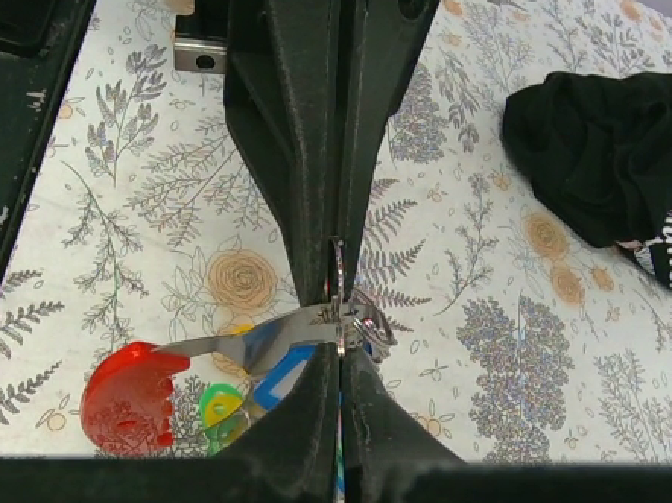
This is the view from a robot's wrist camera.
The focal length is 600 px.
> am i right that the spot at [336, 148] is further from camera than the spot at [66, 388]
No.
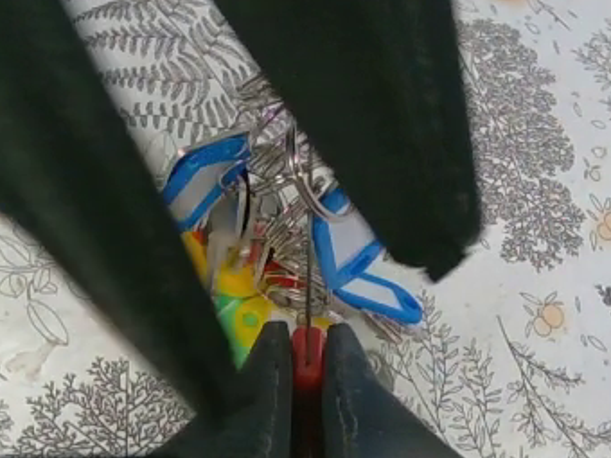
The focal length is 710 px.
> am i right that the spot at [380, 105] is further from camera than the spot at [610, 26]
No.
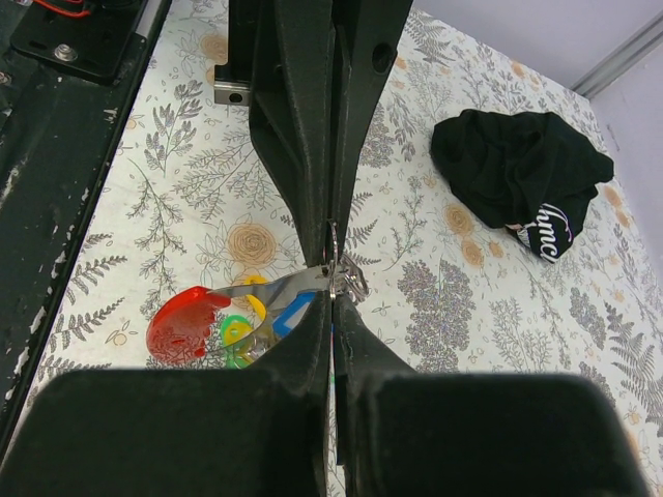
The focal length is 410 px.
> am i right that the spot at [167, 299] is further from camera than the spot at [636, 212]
No.
